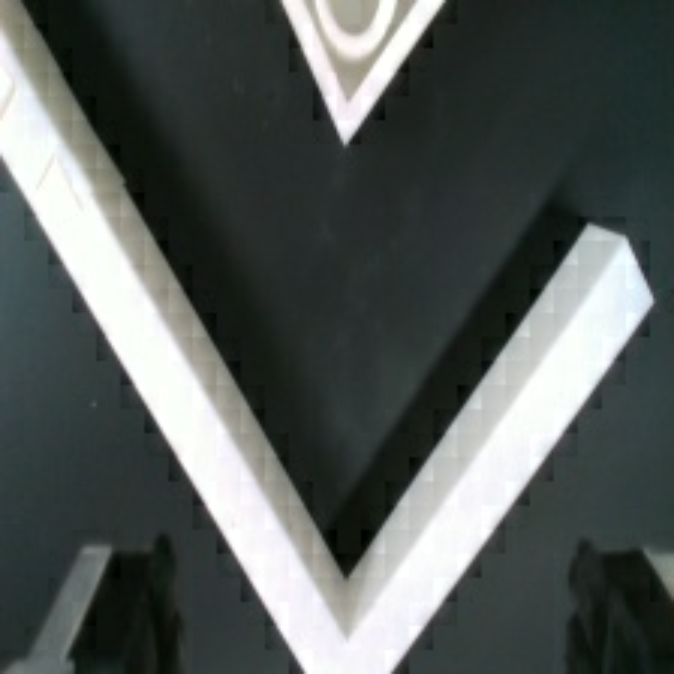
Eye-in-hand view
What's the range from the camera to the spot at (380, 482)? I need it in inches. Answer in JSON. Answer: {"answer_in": 9.2}
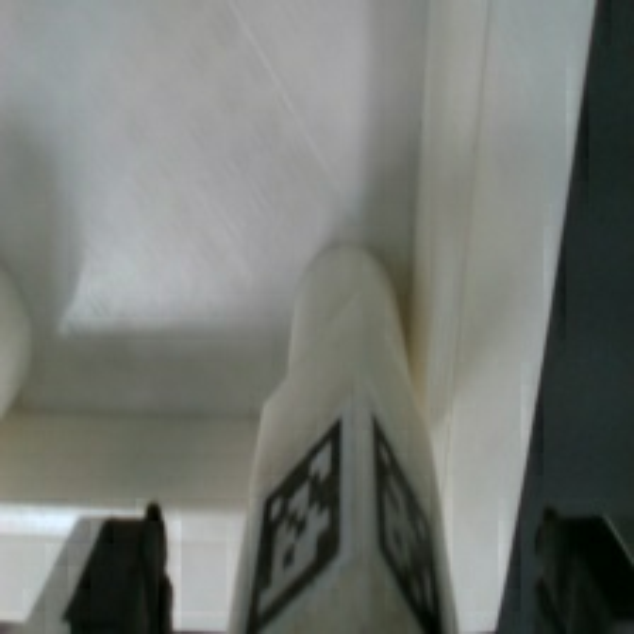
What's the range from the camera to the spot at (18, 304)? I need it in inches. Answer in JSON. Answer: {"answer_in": 5.4}
